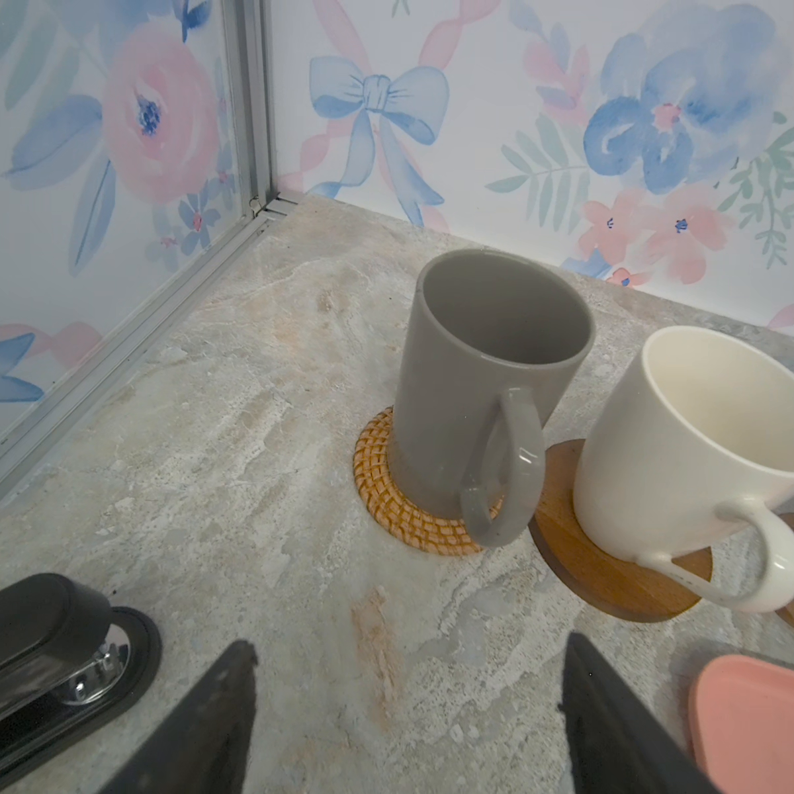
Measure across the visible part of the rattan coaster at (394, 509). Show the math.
Actual span ≈ 8.4 cm
Edges: (361, 431), (441, 555)
Apparent span = √((441 - 361)² + (555 - 431)²) = 148 px
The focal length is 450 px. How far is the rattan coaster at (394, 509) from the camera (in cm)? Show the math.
Distance = focal length × actual span / apparent span = 450 × 8.4 / 148 = 25.5 cm
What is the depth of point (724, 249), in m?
0.445
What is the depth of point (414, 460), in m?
0.225
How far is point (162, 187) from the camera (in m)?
0.380
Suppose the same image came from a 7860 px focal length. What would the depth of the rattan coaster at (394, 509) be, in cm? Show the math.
Distance = focal length × actual span / apparent span = 7860 × 8.4 / 148 = 446.1 cm
